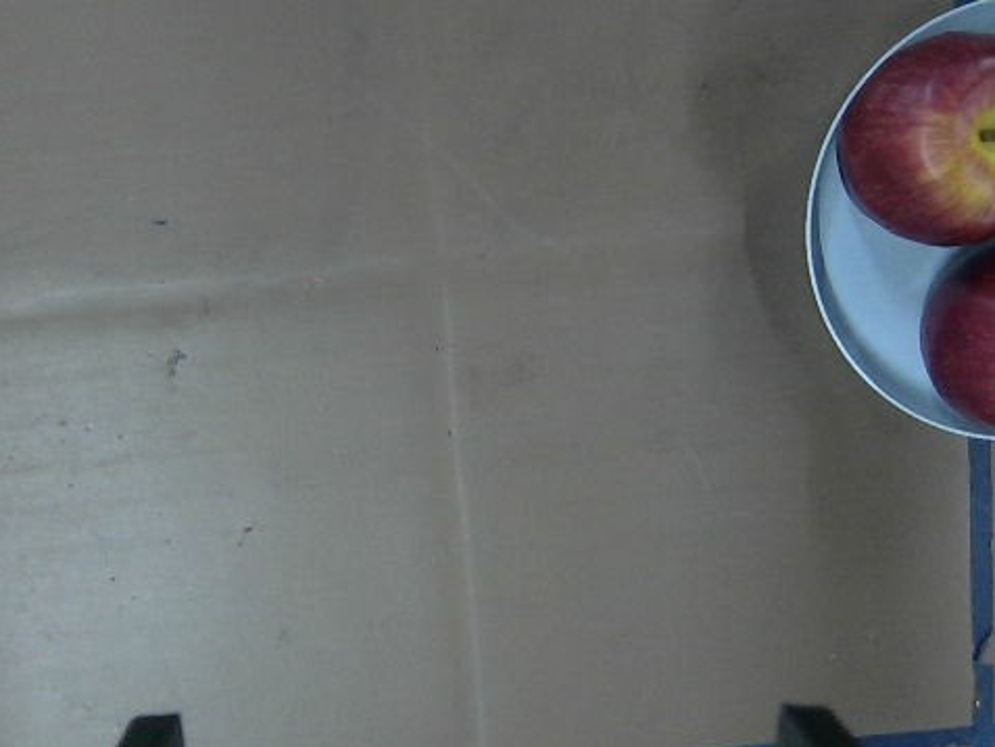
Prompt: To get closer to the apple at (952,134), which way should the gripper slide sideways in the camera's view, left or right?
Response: right

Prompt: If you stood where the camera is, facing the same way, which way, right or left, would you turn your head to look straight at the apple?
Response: right

